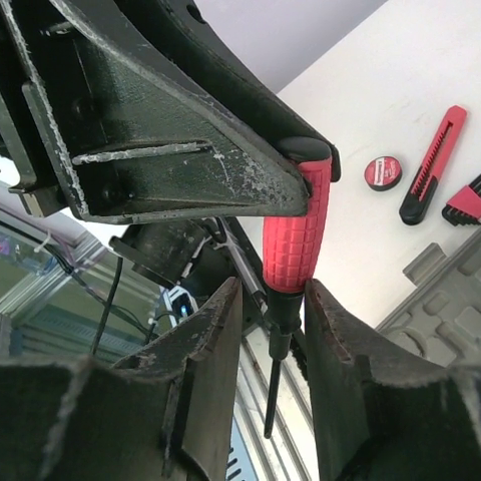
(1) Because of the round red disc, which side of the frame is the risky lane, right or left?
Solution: right
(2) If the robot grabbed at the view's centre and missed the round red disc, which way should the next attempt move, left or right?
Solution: right
